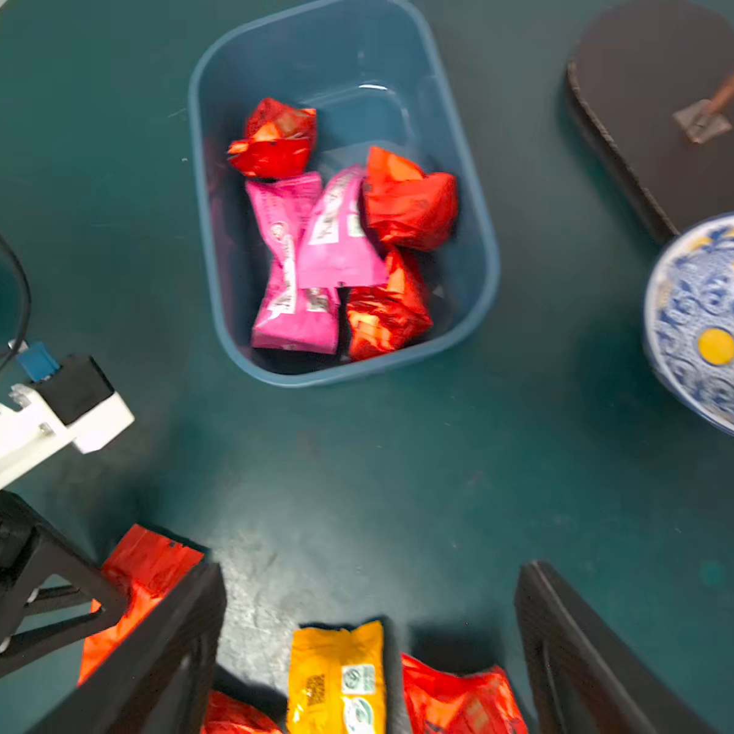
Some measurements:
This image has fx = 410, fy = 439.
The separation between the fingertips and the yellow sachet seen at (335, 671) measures 17.1 cm.
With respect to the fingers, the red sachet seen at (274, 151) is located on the left.
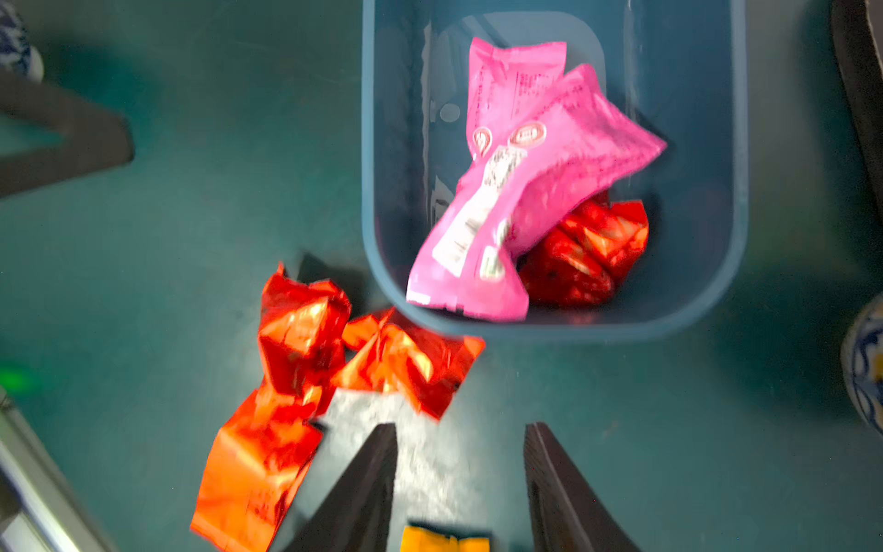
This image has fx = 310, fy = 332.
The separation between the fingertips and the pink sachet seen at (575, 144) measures 12.1 cm.
